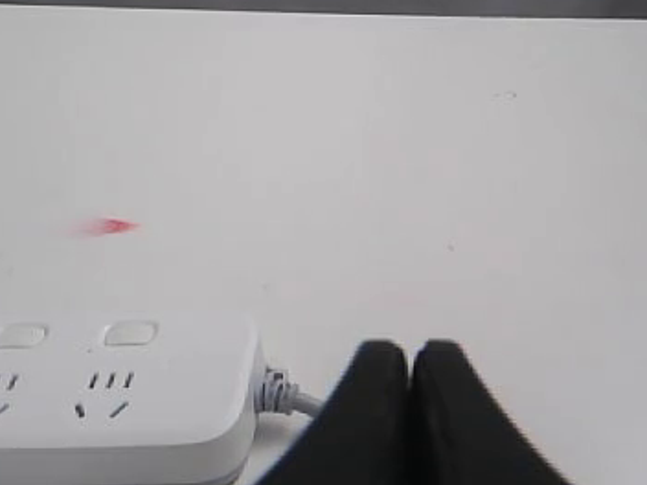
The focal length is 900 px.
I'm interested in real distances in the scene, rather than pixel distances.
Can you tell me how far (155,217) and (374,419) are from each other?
396mm

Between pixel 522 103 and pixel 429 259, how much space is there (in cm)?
16.9

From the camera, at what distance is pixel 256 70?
0.610 meters

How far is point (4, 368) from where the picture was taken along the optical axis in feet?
1.135

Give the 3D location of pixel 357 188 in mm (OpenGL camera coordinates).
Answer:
(18, 29, -488)

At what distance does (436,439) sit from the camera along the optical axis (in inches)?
3.56

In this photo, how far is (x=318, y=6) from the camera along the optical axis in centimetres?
123.0

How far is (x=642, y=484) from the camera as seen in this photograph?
0.322 meters

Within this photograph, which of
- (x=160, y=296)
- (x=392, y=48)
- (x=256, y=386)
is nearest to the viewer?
(x=256, y=386)

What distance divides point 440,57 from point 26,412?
1.264ft

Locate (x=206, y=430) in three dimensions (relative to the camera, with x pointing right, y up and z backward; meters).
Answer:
(-0.040, -0.065, -0.320)

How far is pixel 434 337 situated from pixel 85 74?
0.344m

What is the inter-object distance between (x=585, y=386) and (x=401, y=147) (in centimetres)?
20.2

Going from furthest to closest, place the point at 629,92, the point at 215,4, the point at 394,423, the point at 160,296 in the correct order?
the point at 215,4
the point at 629,92
the point at 160,296
the point at 394,423

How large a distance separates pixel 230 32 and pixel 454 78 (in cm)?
17.9

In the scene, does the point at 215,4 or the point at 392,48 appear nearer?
the point at 392,48

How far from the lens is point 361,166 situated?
19.95 inches

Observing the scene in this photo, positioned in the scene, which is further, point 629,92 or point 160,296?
point 629,92

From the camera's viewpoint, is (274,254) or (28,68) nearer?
(274,254)

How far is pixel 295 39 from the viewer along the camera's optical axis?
0.648 m

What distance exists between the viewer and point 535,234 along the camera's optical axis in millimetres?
446

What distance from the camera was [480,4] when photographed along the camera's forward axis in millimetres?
1187

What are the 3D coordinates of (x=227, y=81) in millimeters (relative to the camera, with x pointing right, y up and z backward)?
(-63, 106, -599)
